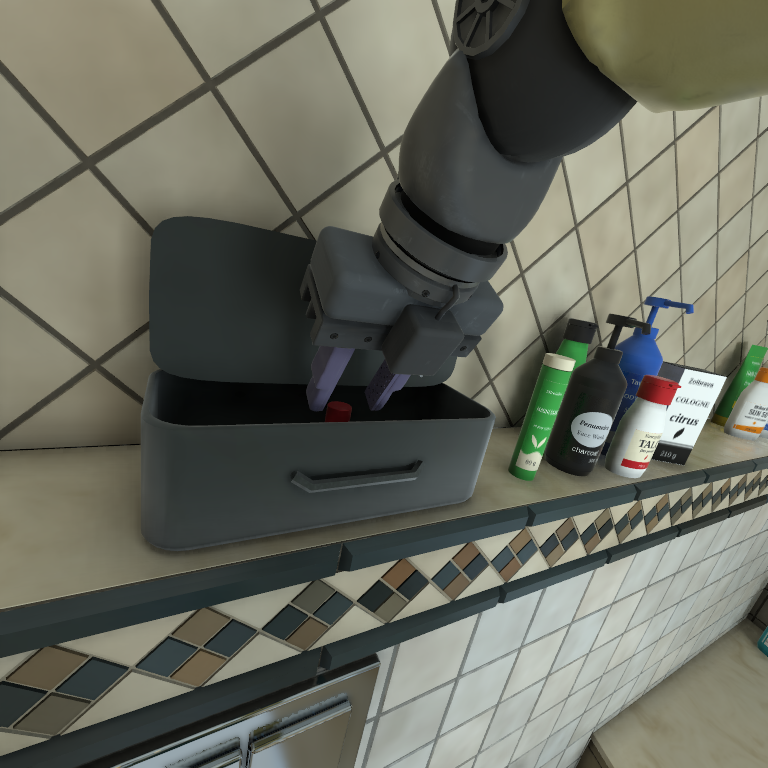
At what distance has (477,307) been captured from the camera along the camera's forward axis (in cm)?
21.4

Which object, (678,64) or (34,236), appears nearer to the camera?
(678,64)

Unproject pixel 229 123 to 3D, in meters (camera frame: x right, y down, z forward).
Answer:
(-0.117, -0.197, 0.278)

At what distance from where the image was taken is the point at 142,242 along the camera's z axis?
0.278 m

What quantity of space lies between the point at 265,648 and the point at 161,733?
7.2cm

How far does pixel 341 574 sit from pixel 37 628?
6.48 inches

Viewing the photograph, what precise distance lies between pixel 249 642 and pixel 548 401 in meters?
0.330

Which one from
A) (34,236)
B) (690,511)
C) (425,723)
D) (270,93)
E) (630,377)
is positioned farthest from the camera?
(690,511)

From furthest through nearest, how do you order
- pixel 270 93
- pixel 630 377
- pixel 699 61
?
1. pixel 630 377
2. pixel 270 93
3. pixel 699 61

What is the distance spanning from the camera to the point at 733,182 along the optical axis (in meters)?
0.607

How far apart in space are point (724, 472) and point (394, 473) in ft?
1.981

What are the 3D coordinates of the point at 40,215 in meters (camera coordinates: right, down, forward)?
(-0.232, -0.114, 0.248)

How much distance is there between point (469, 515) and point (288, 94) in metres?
0.375

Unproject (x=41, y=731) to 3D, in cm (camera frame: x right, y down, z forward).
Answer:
(-18.8, 19.1, 20.2)

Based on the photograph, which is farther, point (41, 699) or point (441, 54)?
point (441, 54)

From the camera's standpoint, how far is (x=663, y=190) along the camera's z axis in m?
0.533

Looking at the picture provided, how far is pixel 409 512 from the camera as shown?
0.308 meters

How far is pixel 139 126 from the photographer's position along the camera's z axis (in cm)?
25.7

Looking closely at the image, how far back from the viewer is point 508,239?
17.9 cm

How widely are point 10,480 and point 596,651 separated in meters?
0.795

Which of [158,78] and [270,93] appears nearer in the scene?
[158,78]

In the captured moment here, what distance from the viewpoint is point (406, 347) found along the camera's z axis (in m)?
0.192

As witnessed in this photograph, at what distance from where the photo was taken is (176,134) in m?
0.266
